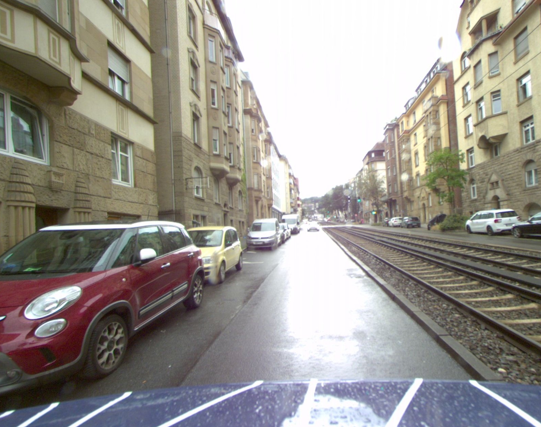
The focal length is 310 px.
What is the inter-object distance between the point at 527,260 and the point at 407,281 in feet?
16.1

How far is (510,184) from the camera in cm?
2275

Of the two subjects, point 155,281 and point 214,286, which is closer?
point 155,281

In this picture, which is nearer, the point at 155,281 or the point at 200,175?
the point at 155,281

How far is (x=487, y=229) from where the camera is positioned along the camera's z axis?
726 inches

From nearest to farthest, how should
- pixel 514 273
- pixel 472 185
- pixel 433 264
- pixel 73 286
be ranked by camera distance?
pixel 73 286 → pixel 514 273 → pixel 433 264 → pixel 472 185

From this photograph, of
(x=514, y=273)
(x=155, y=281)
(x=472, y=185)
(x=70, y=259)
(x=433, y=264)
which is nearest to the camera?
(x=155, y=281)

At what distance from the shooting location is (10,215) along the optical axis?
25.7 feet

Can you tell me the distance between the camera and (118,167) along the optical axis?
12263mm

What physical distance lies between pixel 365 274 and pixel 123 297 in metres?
6.53

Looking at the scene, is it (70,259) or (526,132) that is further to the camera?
(526,132)

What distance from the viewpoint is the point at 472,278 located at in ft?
23.5

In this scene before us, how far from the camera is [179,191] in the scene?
57.2 feet

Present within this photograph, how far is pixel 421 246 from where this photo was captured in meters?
14.7

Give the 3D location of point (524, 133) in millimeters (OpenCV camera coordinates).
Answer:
(19362, -6144, 21294)

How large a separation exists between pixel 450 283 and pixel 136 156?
12.0m

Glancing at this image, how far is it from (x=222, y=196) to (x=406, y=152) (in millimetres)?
35421

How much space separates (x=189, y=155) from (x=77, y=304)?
1585 centimetres

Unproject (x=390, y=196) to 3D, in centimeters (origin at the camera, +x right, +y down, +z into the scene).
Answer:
(2392, -325, 5853)

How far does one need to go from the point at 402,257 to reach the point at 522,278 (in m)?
5.28

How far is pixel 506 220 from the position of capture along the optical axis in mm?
17269

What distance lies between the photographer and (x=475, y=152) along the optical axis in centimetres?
2932

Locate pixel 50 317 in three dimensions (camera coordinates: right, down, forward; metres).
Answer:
(-1.96, 0.96, 3.11)
